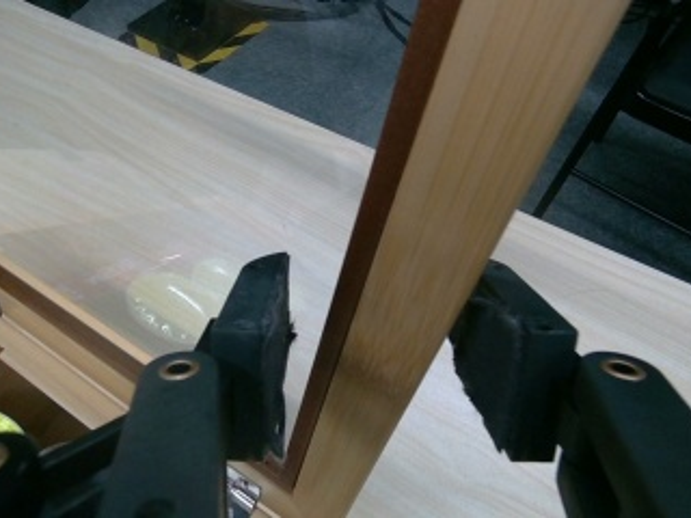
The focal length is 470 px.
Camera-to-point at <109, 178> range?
13.1 inches
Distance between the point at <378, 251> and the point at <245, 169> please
11.4 inches
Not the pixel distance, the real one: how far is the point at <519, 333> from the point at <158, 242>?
10.9 inches
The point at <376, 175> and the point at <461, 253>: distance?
0.6 inches
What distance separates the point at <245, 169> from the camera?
13.6 inches
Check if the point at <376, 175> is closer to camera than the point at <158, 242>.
yes
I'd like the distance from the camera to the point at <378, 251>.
2.9 inches
